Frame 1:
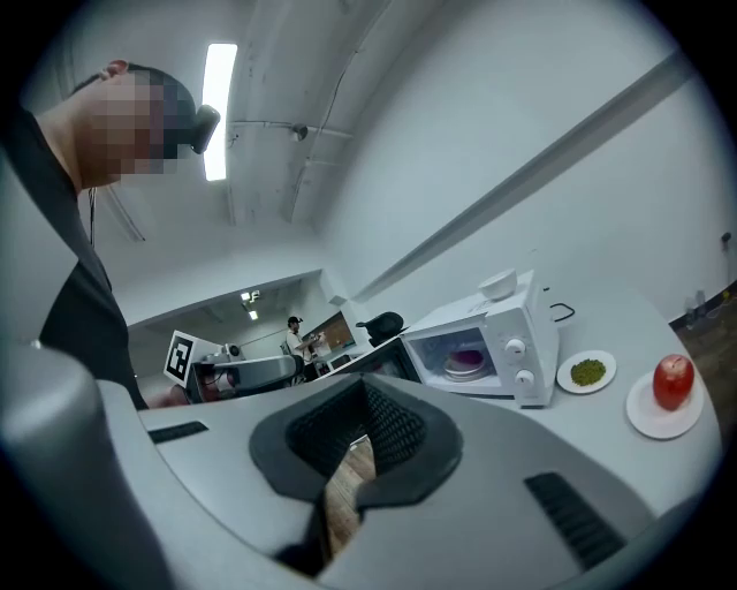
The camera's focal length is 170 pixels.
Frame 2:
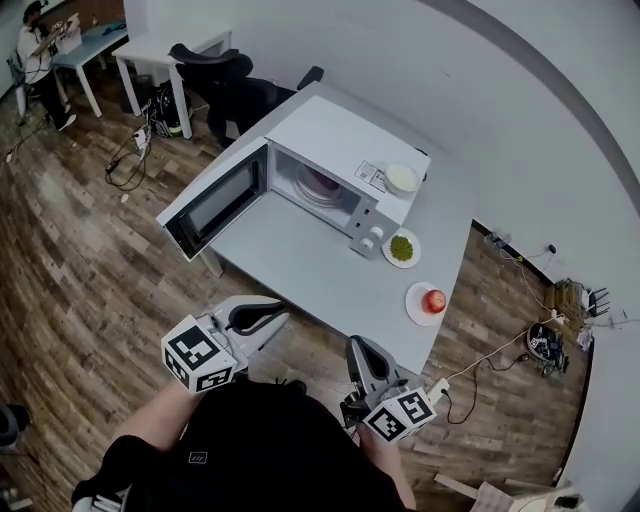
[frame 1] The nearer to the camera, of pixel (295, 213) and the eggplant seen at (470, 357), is the eggplant seen at (470, 357).
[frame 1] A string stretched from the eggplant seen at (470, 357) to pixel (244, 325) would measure 5.69 metres.
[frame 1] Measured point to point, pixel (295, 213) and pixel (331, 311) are 2.00 metres apart.
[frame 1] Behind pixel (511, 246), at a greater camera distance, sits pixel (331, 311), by 2.51 metres.
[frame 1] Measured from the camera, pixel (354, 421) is 0.10 metres away.
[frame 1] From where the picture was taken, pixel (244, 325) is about 4.51 metres away.
